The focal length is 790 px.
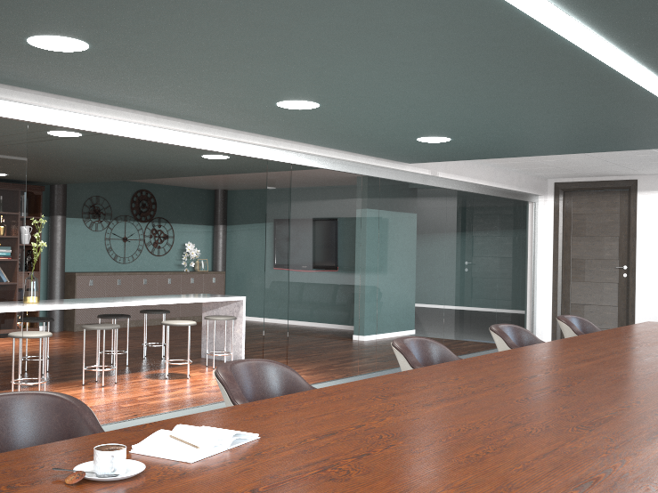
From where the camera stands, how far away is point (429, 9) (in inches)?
108

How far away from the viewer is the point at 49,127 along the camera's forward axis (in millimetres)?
5654

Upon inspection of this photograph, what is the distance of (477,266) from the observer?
887cm

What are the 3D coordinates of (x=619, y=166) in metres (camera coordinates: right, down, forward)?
(3.20, -0.88, 8.72)

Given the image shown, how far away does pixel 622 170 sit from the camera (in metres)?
9.06

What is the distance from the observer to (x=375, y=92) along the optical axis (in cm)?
417

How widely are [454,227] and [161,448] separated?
22.5 feet

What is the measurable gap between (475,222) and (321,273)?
2.86 meters

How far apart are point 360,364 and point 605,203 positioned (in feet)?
14.8

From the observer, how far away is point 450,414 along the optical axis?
2348 millimetres

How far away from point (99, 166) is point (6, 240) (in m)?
4.13

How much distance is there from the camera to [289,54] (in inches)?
134

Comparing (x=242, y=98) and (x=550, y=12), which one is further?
(x=242, y=98)

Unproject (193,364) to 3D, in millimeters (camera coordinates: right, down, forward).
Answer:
(-1391, 1212, 8113)

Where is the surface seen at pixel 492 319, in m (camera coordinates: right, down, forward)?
(1.91, 0.84, 9.20)

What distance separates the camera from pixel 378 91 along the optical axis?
4.15 meters

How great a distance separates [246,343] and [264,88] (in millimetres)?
6253

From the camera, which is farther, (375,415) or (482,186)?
(482,186)

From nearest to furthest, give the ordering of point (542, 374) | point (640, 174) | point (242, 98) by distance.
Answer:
1. point (542, 374)
2. point (242, 98)
3. point (640, 174)

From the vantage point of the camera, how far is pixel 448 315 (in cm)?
834

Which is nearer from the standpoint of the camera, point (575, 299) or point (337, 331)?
point (337, 331)

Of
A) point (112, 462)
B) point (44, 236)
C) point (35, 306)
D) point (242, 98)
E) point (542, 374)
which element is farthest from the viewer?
point (44, 236)

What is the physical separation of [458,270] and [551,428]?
639 cm
